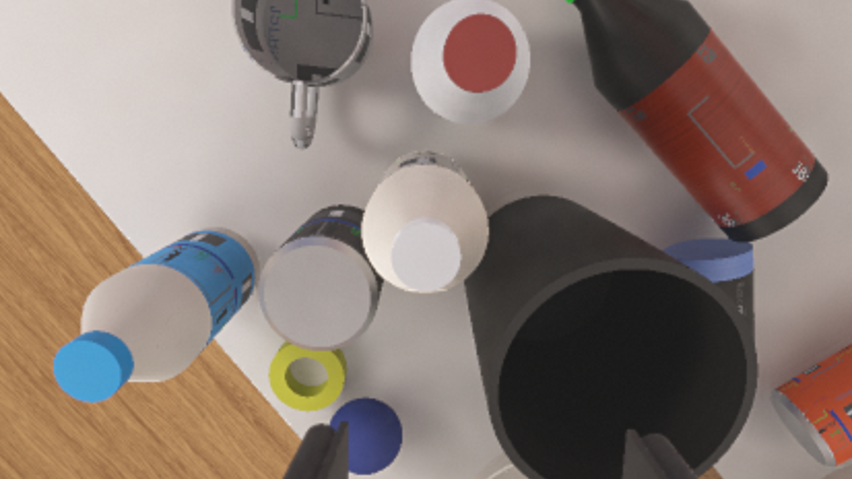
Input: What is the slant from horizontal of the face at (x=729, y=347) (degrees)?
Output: ~90 deg
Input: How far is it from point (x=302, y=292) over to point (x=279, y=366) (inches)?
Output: ~5.6 inches
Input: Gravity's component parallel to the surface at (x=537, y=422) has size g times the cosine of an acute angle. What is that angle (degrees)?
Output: ~0 deg
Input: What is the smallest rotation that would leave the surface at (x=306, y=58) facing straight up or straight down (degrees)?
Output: ~0 deg
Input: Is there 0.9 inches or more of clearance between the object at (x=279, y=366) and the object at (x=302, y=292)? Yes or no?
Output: Yes
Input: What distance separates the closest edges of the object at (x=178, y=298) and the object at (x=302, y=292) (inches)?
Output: ~1.2 inches
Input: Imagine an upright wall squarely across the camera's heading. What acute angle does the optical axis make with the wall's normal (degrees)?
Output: ~78 deg
